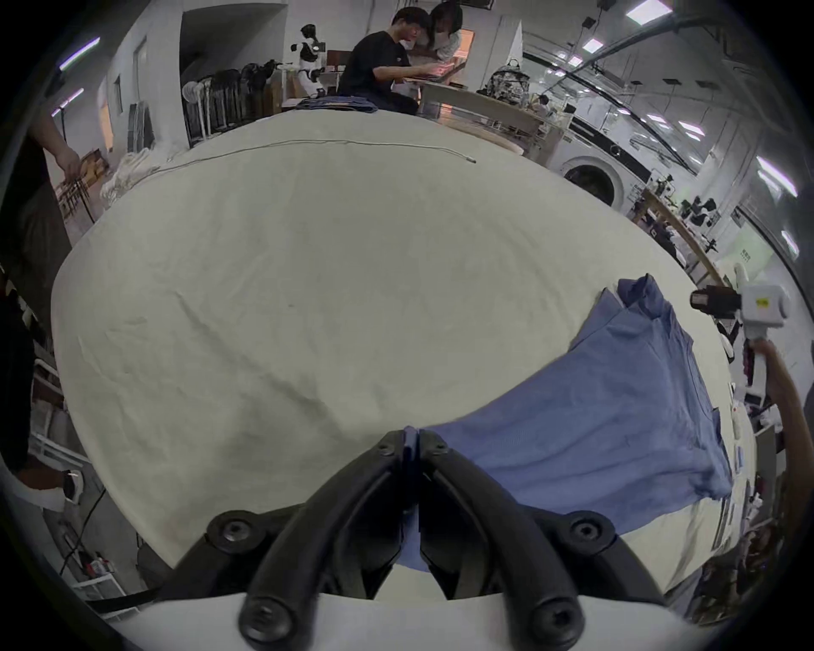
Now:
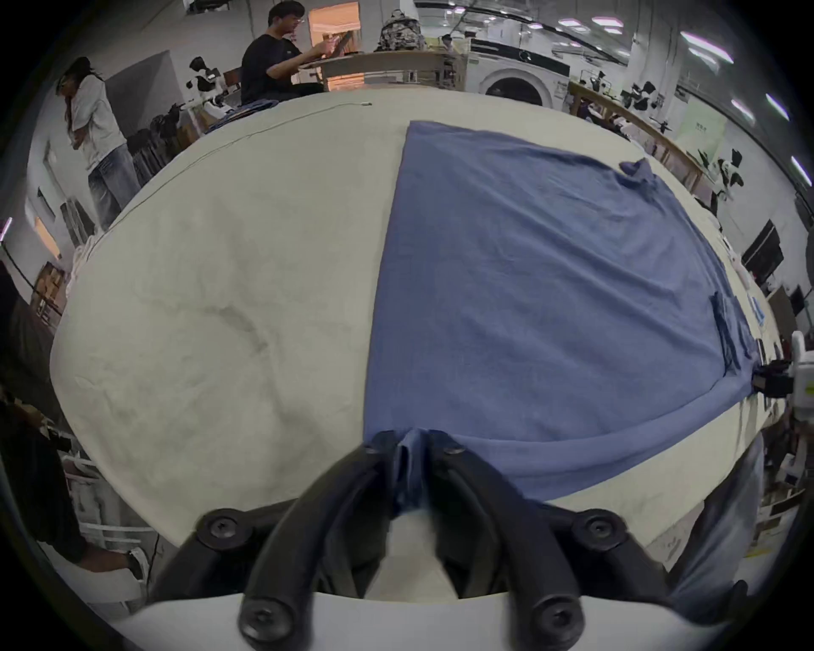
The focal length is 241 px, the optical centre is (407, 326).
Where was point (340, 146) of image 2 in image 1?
[448, 213]
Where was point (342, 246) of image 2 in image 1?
[446, 376]
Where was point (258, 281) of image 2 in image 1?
[348, 383]
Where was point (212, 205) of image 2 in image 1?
[291, 222]
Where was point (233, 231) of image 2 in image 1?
[317, 285]
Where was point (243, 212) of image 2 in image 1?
[332, 261]
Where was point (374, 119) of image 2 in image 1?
[480, 186]
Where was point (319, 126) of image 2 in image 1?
[423, 168]
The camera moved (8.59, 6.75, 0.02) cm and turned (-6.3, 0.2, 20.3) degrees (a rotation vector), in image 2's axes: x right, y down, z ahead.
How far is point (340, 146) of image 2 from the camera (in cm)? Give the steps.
In image 1: (448, 213)
Lens distortion: too large to triangulate
Depth ≈ 26.4 cm
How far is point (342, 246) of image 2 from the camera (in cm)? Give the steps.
In image 1: (446, 376)
Lens distortion: small
Without the rotation = (446, 376) rotated by (6.3, -0.2, -20.3) degrees = (455, 333)
Parallax in x = 455 - 342 = 113 px
Pixels from centre = 455 - 407 = 48 px
Depth = (focal length * move right - pixels from centre * move ahead) / parallax = (241 * 8.59 - 48 * 0.02) / 113 = (2070.19 - 0.96) / 113 = 2069.23 / 113 = 18.3 cm
